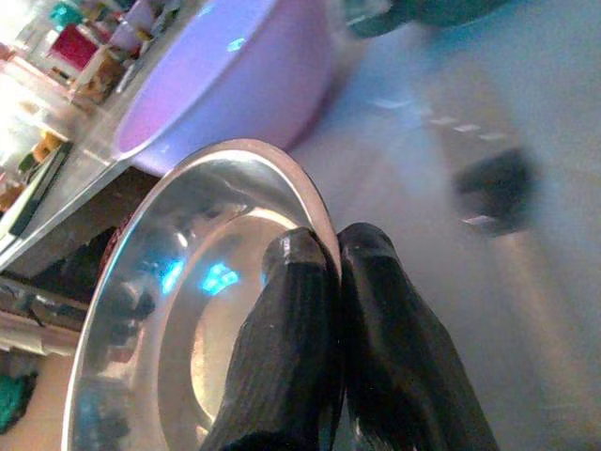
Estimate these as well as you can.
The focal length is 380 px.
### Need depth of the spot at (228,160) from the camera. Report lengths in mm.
139 millimeters

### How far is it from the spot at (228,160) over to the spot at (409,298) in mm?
92 millimeters

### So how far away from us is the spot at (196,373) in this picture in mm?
159 millimeters

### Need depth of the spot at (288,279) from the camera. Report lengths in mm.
72 millimeters

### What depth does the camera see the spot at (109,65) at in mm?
920 millimeters

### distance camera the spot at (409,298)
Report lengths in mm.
66 millimeters

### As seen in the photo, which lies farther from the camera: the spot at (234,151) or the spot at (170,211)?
the spot at (170,211)

